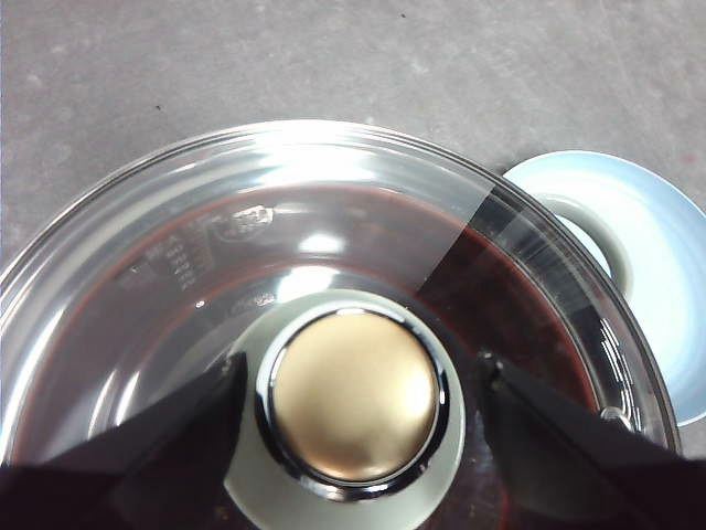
Need to align with the lid @ (238, 236): what's my horizontal and vertical correction? Report lengths in millimetres.
Answer:
Left 54 millimeters, then up 6 millimeters.
How far ahead of your fingertips is the lid @ (238, 236), counting only the way the gripper faces? Report lengths in millimetres.
Answer:
96 millimeters.
